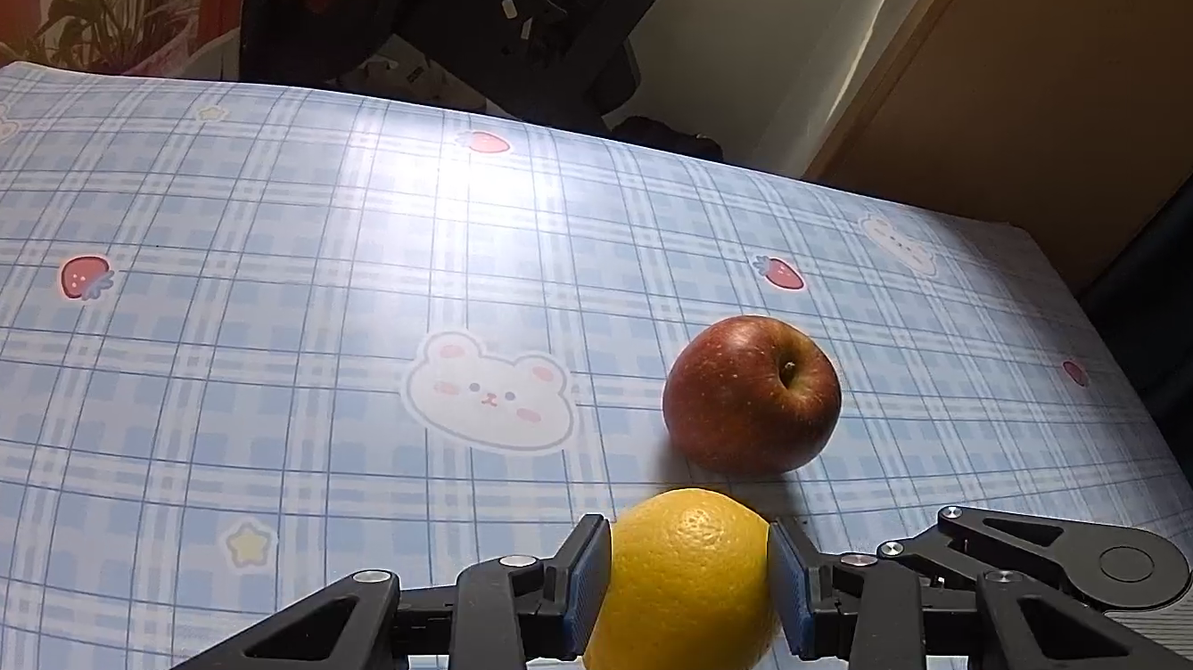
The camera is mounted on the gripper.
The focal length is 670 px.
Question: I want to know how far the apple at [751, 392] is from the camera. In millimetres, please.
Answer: 229 millimetres from the camera.

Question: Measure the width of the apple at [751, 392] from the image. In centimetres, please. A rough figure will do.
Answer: Something like 6 centimetres.

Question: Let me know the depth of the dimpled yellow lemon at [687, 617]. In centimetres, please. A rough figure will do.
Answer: Roughly 14 centimetres.

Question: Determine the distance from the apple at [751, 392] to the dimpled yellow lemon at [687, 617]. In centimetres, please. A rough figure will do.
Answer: Looks like 10 centimetres.

